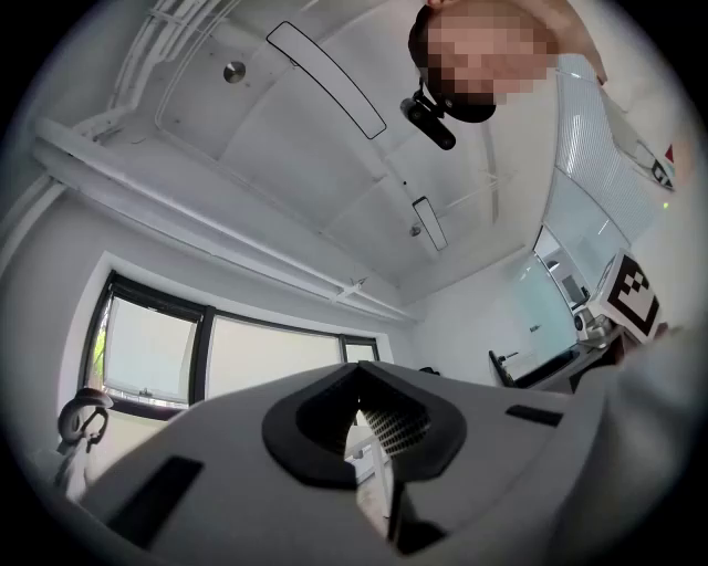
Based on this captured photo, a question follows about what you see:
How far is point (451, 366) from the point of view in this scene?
2.764 metres

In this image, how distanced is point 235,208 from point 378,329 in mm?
2616

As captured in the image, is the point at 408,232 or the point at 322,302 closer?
the point at 322,302

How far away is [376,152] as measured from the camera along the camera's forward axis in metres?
1.796

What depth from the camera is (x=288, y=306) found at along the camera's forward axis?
1561mm

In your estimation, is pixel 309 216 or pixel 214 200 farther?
pixel 309 216

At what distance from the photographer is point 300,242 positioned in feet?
6.606

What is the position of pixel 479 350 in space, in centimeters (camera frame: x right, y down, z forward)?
(229.3, 127.6, 254.9)

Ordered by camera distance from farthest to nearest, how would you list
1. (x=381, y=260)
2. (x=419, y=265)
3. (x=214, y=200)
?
1. (x=419, y=265)
2. (x=381, y=260)
3. (x=214, y=200)

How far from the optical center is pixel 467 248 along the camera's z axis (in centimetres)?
333.6

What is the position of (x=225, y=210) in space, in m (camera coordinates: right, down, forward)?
(-1.247, -0.688, 1.288)

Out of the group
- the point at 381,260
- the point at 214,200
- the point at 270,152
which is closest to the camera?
the point at 214,200

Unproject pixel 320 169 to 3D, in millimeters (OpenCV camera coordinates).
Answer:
(-430, -1377, 1791)

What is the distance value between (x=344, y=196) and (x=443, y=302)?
286.0cm

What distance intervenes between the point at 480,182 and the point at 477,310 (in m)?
2.370

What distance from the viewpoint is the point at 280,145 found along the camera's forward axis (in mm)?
1461

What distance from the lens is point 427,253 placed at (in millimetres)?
3509

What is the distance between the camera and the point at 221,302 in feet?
3.742

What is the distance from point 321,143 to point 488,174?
2657 millimetres

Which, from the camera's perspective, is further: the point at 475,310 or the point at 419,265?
the point at 419,265

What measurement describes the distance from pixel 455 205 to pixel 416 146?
1121 mm

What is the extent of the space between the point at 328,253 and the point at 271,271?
1.224 m

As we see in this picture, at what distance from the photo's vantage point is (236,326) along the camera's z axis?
4.474ft
